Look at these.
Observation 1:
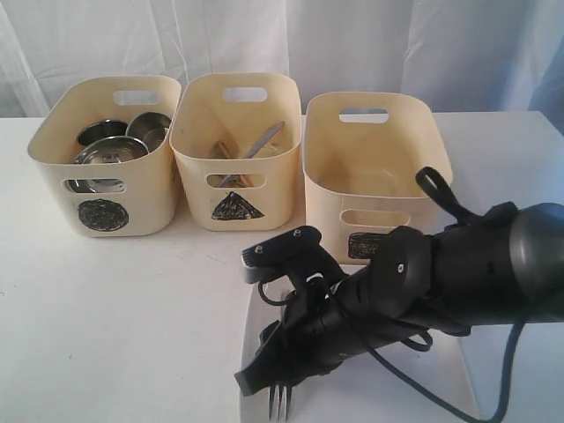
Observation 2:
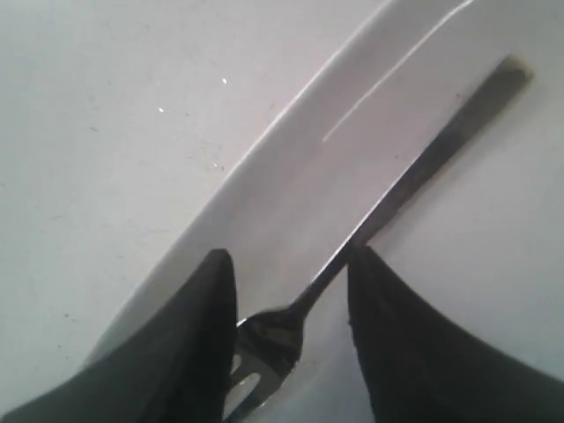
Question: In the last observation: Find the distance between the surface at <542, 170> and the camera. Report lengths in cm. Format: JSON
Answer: {"answer_cm": 14.8}

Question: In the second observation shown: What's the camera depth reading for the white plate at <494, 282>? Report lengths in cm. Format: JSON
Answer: {"answer_cm": 14.4}

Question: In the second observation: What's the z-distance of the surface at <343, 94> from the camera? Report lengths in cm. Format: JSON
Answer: {"answer_cm": 16.9}

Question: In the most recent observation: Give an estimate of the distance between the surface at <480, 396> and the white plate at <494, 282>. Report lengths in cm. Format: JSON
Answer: {"answer_cm": 8.5}

